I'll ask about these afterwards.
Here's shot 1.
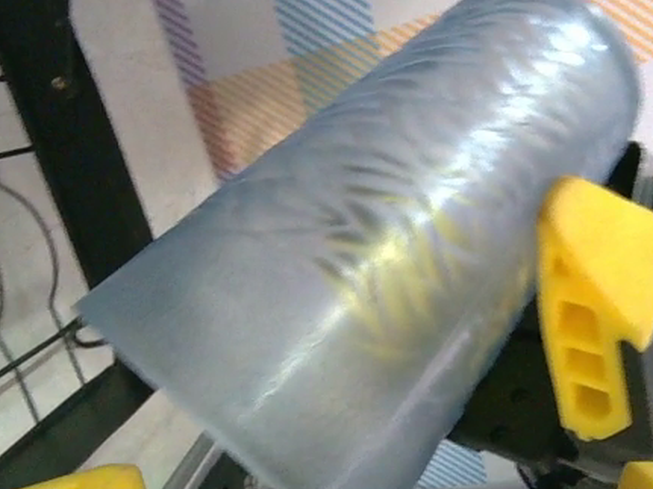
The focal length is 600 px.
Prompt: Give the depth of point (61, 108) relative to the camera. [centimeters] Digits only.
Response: 33.8

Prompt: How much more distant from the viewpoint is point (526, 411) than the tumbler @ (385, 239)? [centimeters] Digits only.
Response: 7.6

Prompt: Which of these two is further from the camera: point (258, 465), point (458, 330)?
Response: point (458, 330)

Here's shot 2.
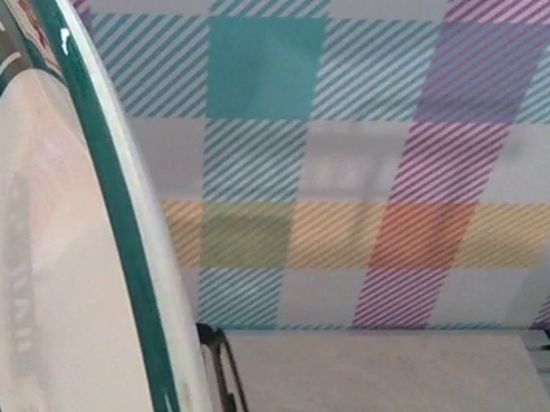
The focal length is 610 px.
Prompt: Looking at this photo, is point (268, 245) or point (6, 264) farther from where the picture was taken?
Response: point (268, 245)

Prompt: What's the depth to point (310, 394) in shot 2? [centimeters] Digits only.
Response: 61.2

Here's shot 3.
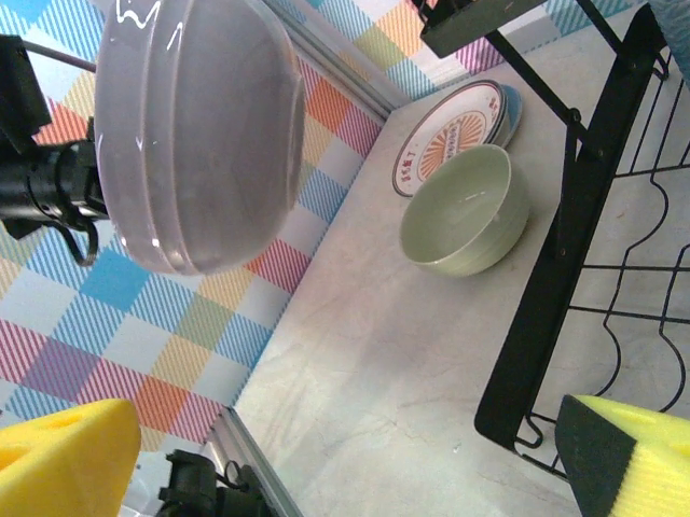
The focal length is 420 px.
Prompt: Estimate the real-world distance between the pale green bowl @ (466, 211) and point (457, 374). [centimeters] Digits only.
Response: 19.8

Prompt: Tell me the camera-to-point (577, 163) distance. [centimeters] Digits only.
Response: 34.1

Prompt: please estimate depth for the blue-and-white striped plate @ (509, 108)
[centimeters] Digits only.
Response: 55.6

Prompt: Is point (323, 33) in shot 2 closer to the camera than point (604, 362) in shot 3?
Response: nope

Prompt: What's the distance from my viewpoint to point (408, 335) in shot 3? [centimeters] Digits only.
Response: 51.7

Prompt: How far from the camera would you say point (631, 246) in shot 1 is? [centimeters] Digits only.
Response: 12.5

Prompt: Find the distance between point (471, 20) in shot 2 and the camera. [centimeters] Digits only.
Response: 48.8

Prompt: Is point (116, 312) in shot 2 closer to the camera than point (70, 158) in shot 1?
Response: yep

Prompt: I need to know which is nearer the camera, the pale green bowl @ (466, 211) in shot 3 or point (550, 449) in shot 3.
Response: point (550, 449) in shot 3

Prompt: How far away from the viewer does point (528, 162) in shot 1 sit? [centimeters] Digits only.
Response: 12.9

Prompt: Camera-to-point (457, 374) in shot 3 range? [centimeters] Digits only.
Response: 42.7

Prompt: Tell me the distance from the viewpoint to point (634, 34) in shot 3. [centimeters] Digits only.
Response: 37.5

